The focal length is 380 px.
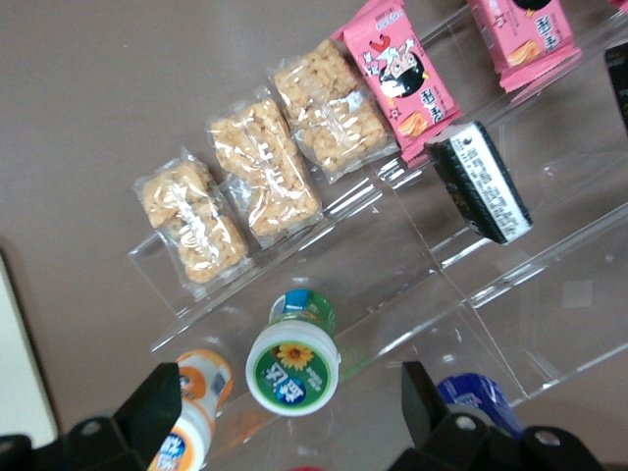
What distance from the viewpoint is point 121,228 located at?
0.386 metres

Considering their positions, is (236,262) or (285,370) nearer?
(285,370)

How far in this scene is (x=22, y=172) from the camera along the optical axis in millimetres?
381

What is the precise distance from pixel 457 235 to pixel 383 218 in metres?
0.075

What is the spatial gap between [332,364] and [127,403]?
0.131 m

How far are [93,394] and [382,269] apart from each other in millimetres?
353

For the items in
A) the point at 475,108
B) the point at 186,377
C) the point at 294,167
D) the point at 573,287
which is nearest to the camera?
the point at 186,377

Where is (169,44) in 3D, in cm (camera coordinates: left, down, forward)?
(14.0, -18.0, 35.2)

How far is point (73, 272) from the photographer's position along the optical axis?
1.306 feet

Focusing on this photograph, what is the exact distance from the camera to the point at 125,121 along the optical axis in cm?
36.7

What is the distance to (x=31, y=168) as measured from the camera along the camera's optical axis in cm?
38.0

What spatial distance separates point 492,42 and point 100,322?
0.460 m

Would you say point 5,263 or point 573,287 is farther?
point 5,263

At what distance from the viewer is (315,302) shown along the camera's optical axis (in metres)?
0.283

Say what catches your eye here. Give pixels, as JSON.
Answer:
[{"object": "blue-lidded bottle", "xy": [476, 400]}]

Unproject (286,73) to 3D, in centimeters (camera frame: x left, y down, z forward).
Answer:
(2.7, -13.7, 31.6)

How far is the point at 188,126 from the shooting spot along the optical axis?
1.196 ft

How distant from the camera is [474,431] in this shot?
0.092 meters
